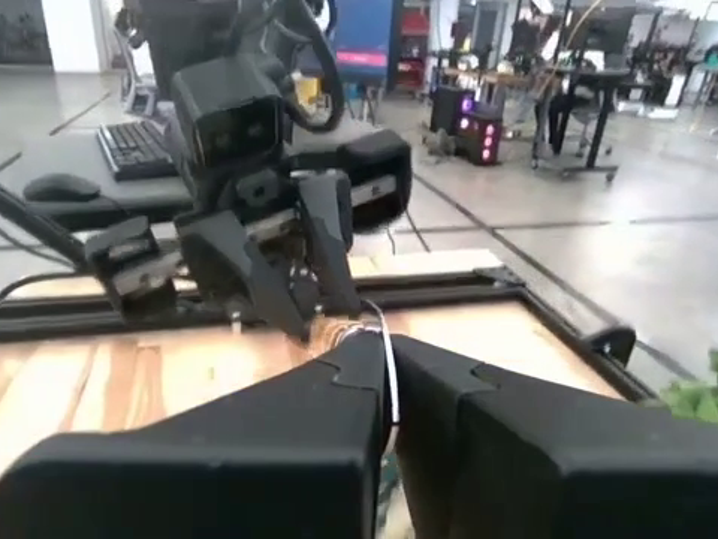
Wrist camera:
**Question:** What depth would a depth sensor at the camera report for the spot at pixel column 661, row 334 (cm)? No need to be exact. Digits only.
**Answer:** 250

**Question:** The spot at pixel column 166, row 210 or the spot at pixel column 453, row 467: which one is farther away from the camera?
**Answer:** spot at pixel column 166, row 210

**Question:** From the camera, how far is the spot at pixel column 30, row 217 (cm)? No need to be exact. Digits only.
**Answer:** 51

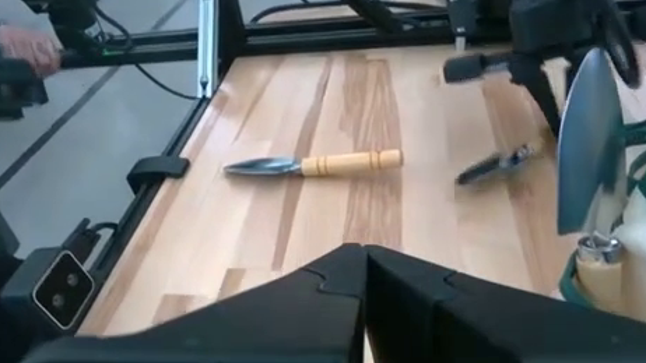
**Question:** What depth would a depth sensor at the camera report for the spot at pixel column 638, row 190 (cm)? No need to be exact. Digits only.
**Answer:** 18

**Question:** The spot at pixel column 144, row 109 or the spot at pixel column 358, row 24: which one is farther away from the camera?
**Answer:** spot at pixel column 144, row 109

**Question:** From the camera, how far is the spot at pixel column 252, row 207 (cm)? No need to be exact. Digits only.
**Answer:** 40

